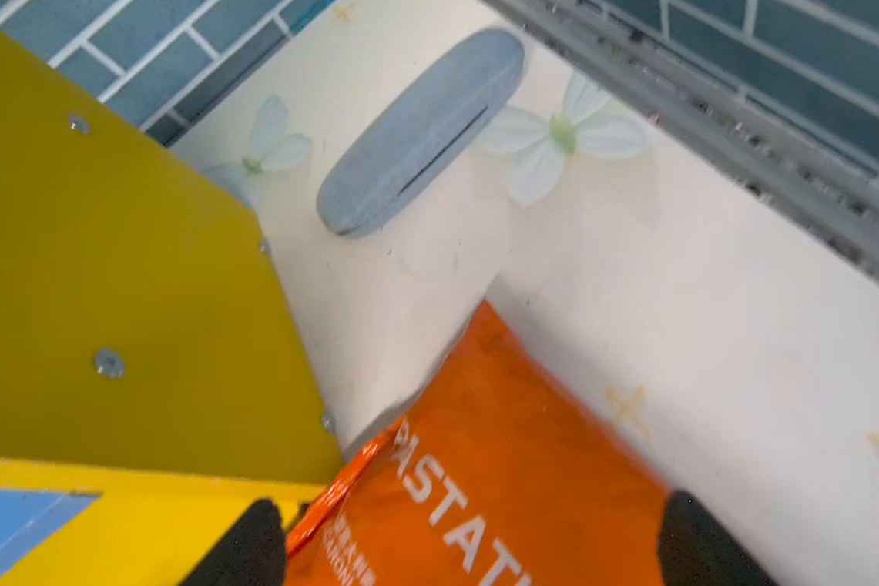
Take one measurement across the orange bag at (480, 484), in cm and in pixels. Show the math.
True span ≈ 14.8 cm
Endpoints: (333, 484), (665, 484)
Span in pixels = 665 - 333 = 332 px
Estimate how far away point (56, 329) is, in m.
0.163
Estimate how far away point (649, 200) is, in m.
0.284
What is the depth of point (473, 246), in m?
0.305
